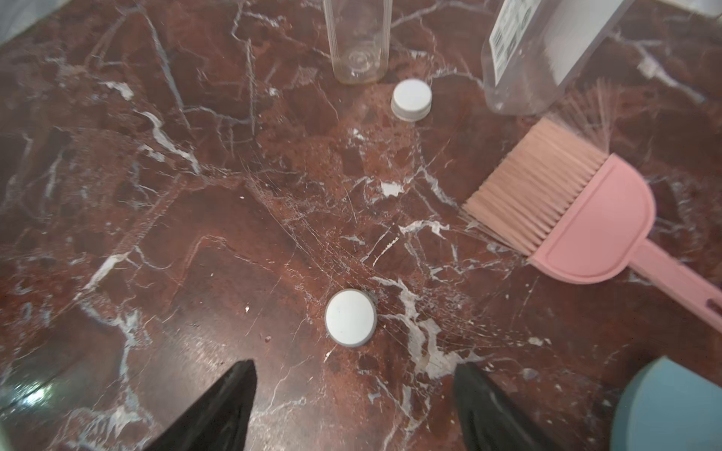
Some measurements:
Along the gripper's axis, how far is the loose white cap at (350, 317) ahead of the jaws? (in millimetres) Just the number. 81
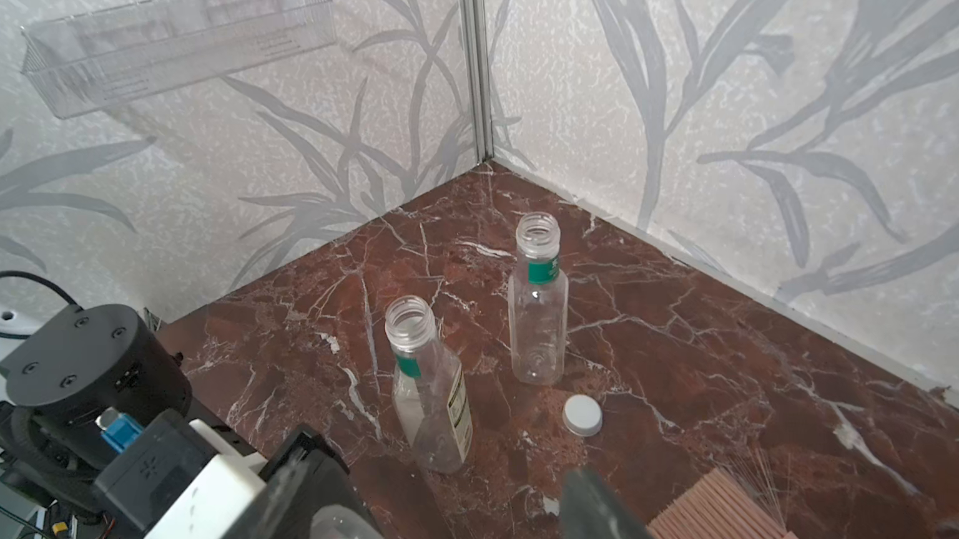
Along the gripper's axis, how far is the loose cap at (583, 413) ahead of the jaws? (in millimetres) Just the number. 270
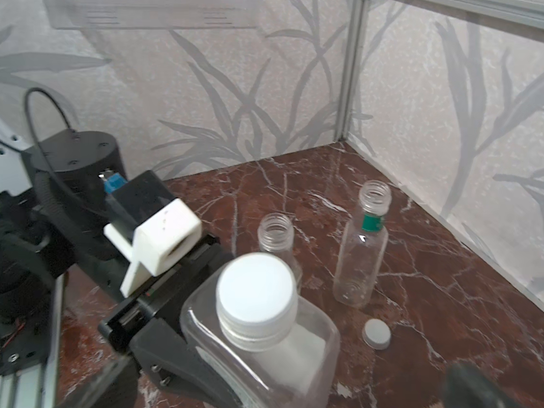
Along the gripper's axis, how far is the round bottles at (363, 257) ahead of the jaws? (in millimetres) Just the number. 318
